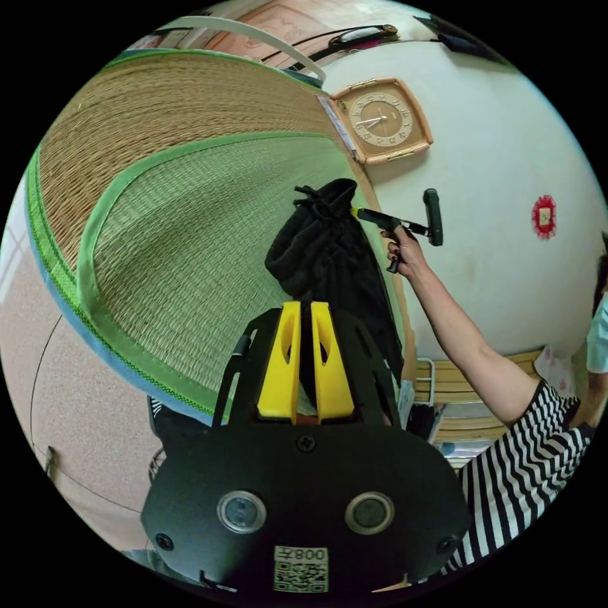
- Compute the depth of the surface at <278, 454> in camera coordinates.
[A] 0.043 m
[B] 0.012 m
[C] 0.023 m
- A
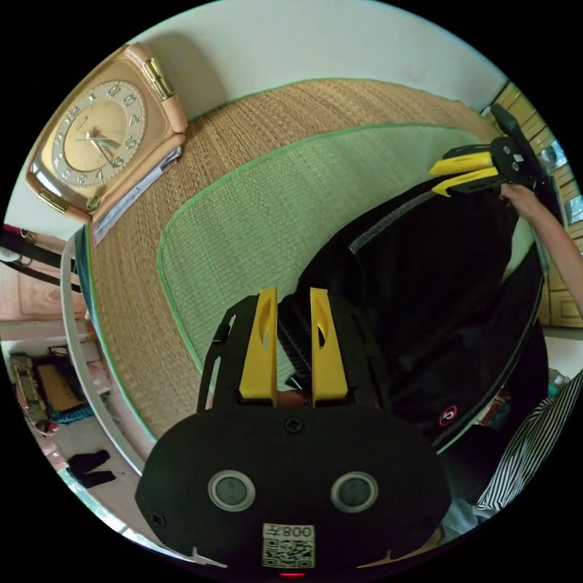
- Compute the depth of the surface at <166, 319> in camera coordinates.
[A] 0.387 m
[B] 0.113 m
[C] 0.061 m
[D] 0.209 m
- D
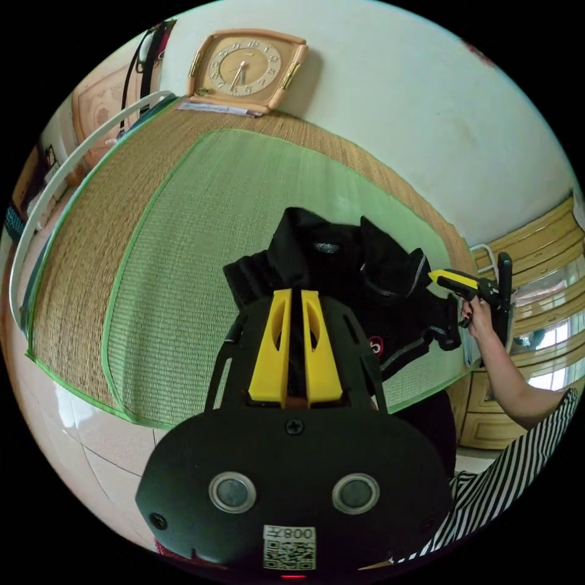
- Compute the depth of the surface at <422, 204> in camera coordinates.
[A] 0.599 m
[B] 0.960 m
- A
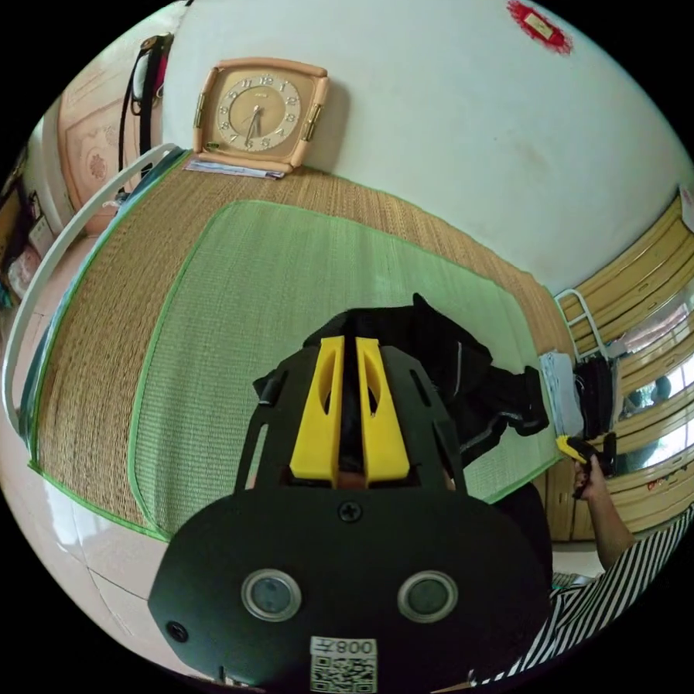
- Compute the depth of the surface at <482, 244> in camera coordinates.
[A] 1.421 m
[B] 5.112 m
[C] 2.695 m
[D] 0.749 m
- D
